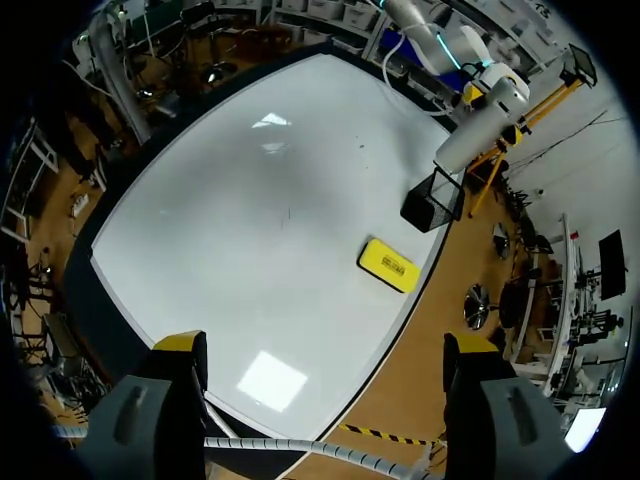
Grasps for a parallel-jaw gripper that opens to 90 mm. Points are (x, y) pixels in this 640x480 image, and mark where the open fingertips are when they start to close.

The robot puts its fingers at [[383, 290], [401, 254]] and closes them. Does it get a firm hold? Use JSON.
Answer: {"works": true}

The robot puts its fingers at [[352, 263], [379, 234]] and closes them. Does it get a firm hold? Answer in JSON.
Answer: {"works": false, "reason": "off_balance"}

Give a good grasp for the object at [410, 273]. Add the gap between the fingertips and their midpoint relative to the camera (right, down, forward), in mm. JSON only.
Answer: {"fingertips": [[372, 237], [376, 286]], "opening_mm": 85, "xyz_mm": [84, 29, 351]}

